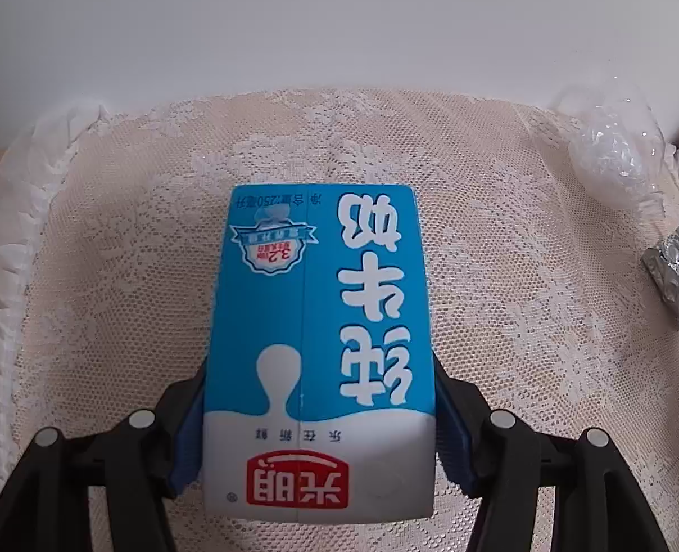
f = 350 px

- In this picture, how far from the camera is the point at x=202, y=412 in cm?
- Around 8.0 cm.
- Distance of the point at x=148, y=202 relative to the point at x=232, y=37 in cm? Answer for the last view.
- Around 10.4 cm.
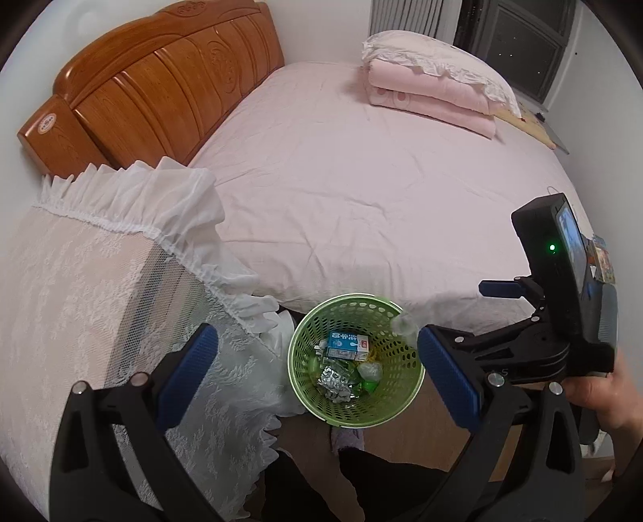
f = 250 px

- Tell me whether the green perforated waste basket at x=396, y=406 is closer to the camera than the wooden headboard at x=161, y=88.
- Yes.
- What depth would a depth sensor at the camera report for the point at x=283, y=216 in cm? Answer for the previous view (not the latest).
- Around 10.1 cm.
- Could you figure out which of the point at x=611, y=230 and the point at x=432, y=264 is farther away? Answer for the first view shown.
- The point at x=611, y=230.
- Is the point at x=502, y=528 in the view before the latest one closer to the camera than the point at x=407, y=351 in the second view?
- Yes.
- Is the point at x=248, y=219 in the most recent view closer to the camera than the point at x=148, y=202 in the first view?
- No.
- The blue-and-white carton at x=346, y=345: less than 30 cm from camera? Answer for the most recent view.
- No.
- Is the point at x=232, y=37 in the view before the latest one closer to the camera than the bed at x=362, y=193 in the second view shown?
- Yes.
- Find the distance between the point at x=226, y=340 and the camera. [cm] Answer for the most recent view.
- Around 34.3 cm.
